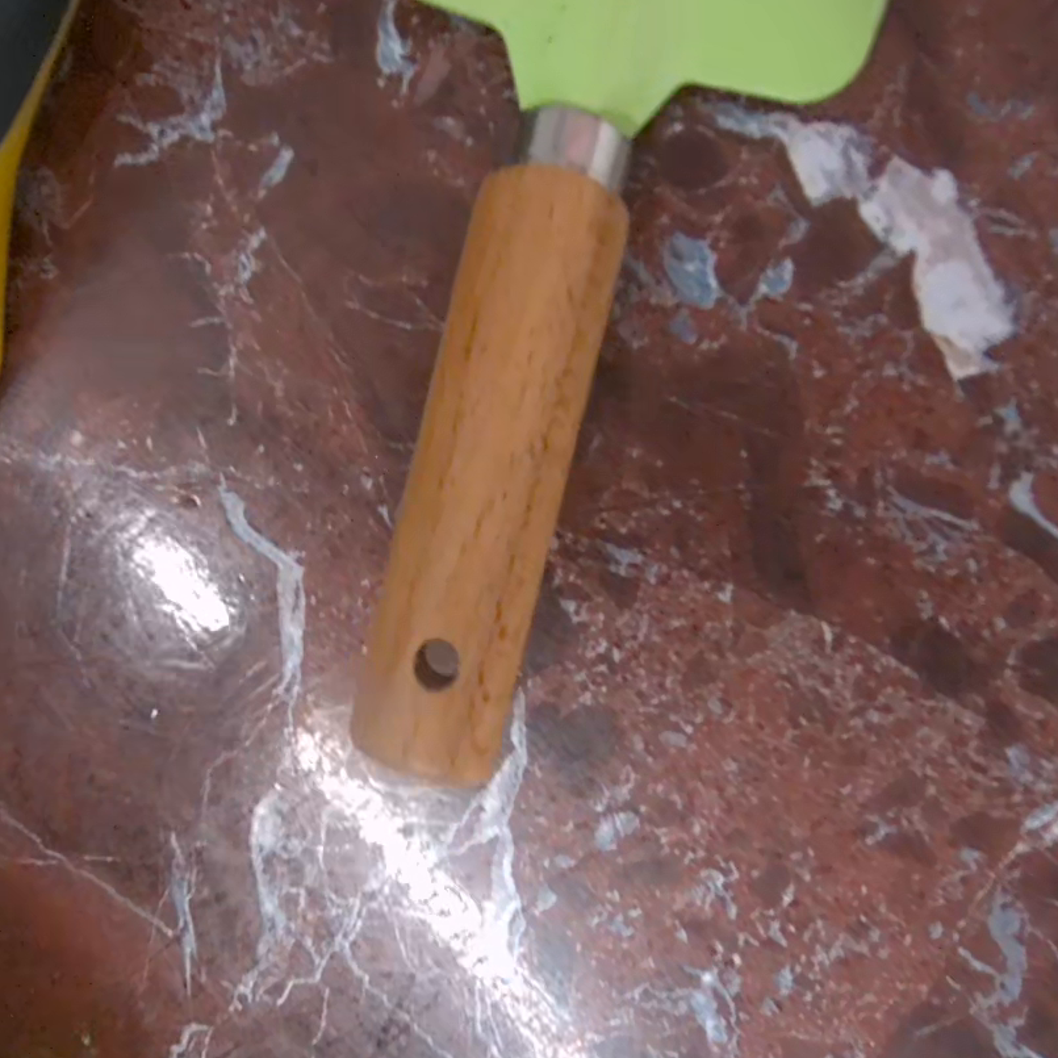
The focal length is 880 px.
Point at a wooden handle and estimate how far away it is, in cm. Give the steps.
Position in the image: (490, 473)
Edges: (416, 445), (567, 482)
Apparent span = √((567 − 416)² + (482 − 445)²) = 155 px
True span ≈ 2.1 cm
Depth = focal length × true span / apparent span = 880 × 2.1 / 155 = 11.9 cm
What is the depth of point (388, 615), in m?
0.124
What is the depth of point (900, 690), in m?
0.150
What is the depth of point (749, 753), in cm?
15.5
